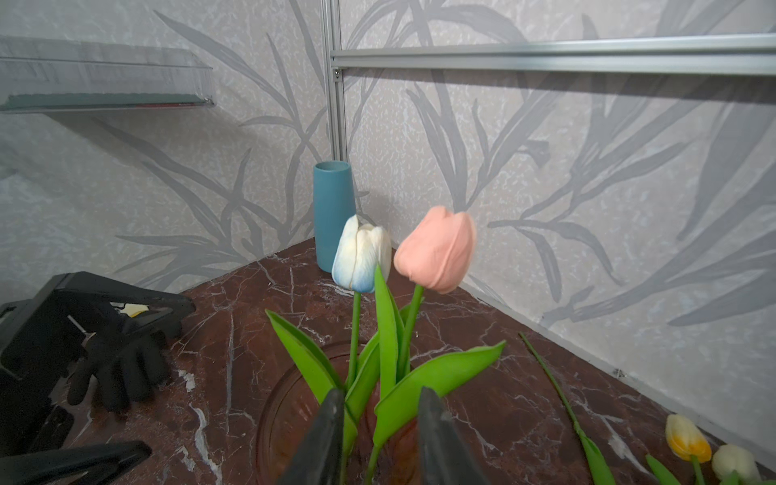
If the gripper and the yellow tulip located at 688,443 were listed in the camera's left-to-right order, would the yellow tulip located at 688,443 come last?
yes
With pixel x growing to the right, is the gripper's x-coordinate smaller or larger than the yellow tulip located at 688,443's in the camera image?
smaller
